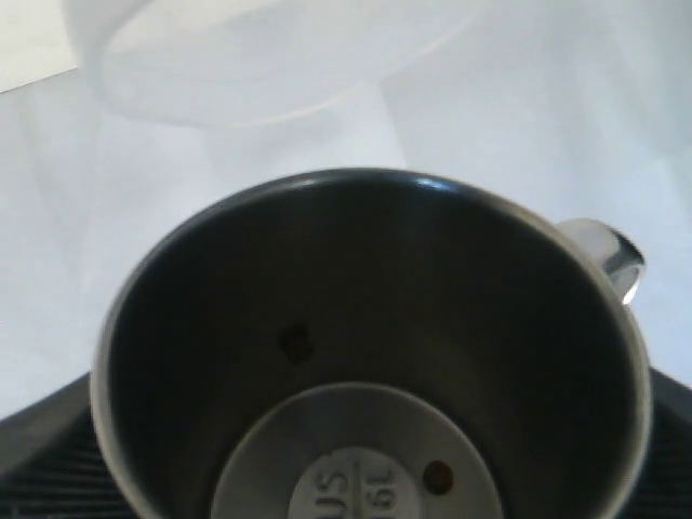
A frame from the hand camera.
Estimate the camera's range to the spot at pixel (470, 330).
0.123m
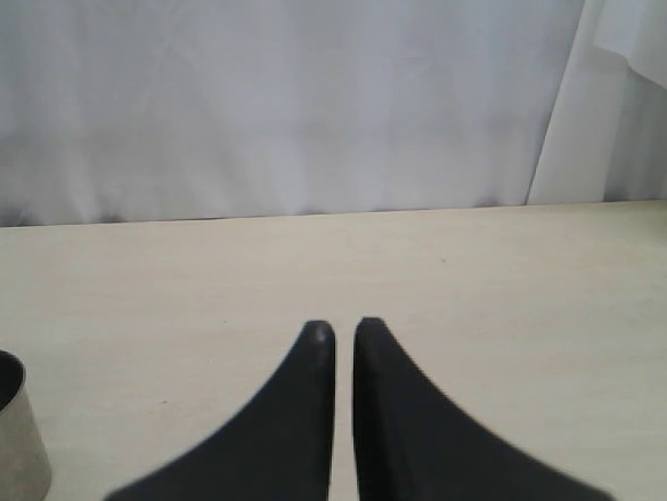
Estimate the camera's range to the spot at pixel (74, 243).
0.636m
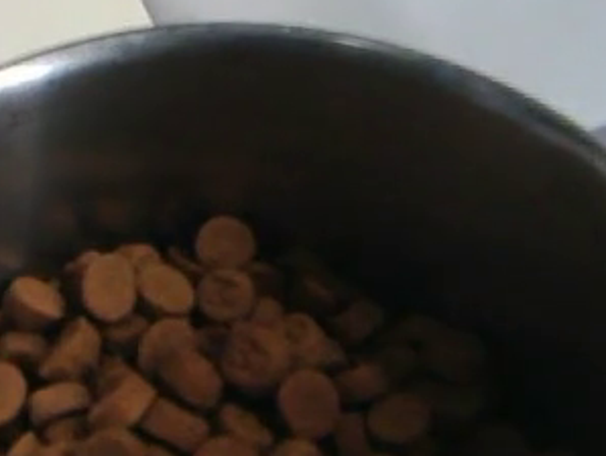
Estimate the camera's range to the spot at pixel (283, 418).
0.093m
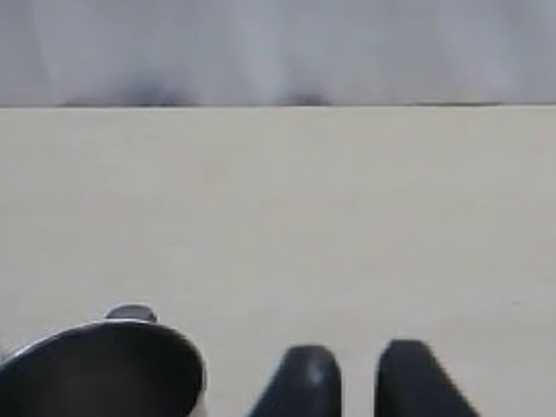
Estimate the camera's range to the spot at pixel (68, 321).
0.523m
